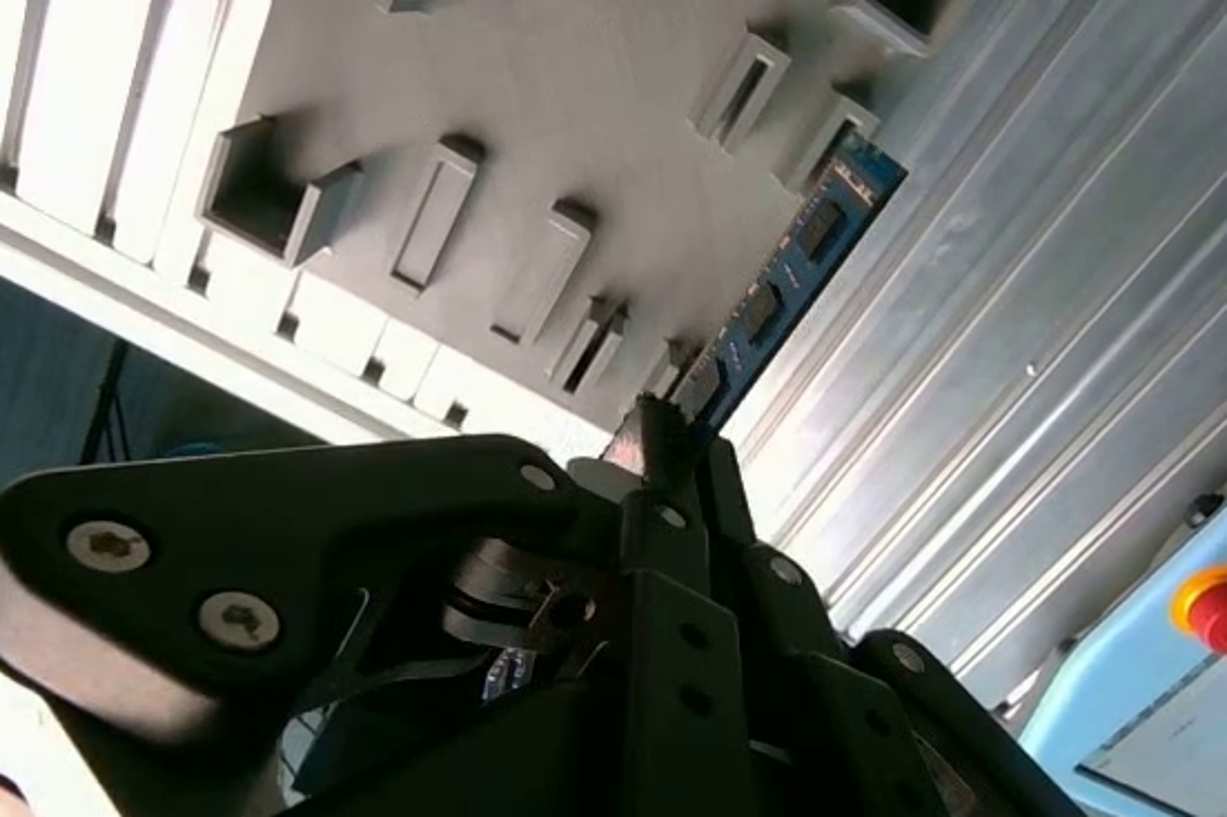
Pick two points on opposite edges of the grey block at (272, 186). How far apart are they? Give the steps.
Physical span ≈ 4.7 cm
Edge pixels: (213, 156), (339, 221)
Apparent span = √((339 − 213)² + (221 − 156)²) = 142 px
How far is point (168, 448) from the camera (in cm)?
132.4
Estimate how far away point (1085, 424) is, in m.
0.373
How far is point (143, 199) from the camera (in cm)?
35.0
